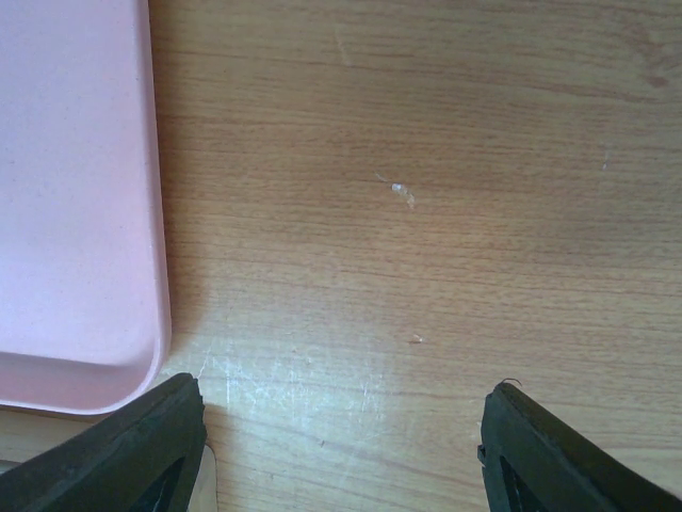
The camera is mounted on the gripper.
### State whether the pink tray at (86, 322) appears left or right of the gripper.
The answer is left.

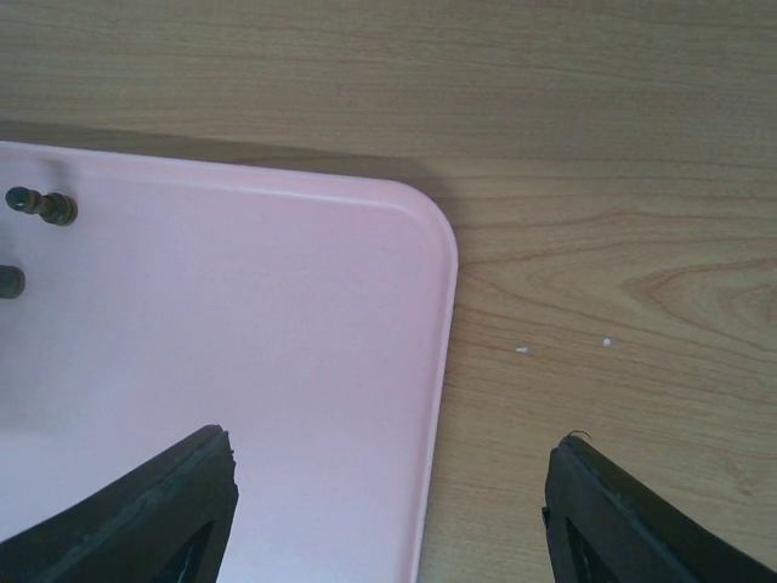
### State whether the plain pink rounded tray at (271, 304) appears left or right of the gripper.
The answer is left.

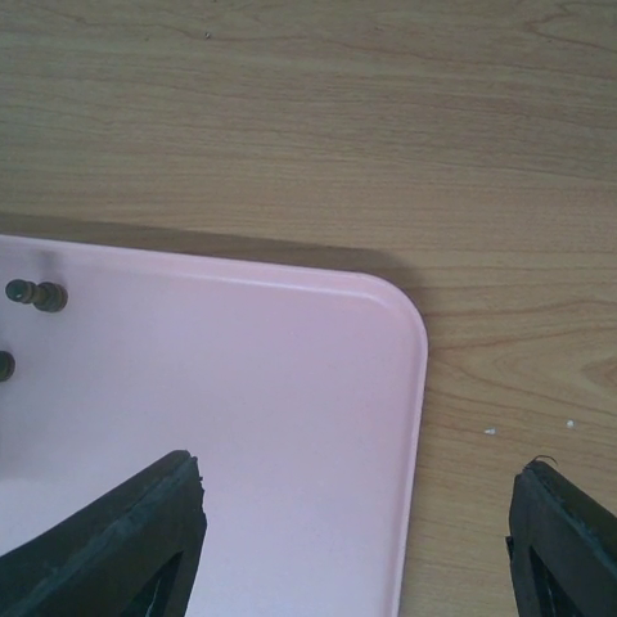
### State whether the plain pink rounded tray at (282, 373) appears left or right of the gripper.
The answer is left.

